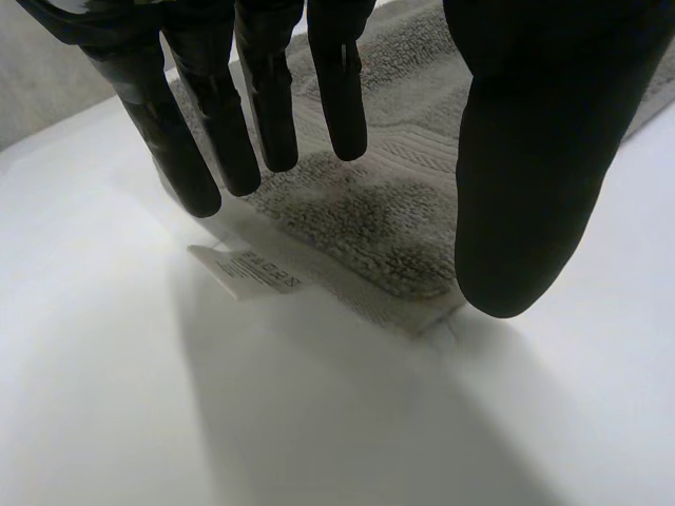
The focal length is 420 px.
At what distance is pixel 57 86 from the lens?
0.61m

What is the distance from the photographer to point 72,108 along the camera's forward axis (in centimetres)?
63.0

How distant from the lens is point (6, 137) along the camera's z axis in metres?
0.61

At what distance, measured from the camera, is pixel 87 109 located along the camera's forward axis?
25.09 inches
